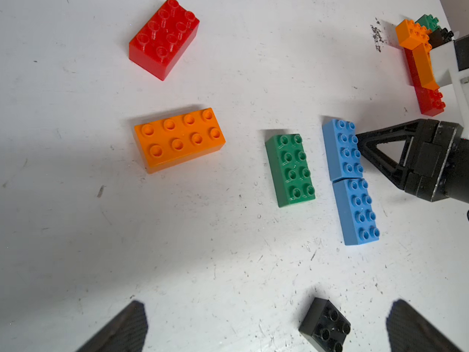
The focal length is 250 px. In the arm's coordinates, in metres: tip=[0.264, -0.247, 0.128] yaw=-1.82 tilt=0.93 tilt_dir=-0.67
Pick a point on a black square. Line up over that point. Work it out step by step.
Black square: at (325, 328)
Going straight down, the gripper lands at: (194, 290)
Gap right in the image ≈ 0.102 m
Gap up in the image ≈ -0.029 m
Image right, in the arm's axes = (cos(yaw), sin(yaw)) = (cos(-1.82), sin(-1.82)) = (-0.247, -0.969)
Image up, in the arm's axes = (-sin(yaw), cos(yaw)) = (0.969, -0.247)
Move = gap right · image right + gap up · image up = 0.102 · (-0.247, -0.969) + (-0.029) · (0.969, -0.247) = (-0.053, -0.092) m
New position = tip + move = (0.264, -0.247) + (-0.053, -0.092) = (0.211, -0.339) m
Length of the move = √((-0.053)² + (-0.092)²) = 0.106 m
Already lined up (within 0.02 m)? 0.106 ≥ 0.02, so no
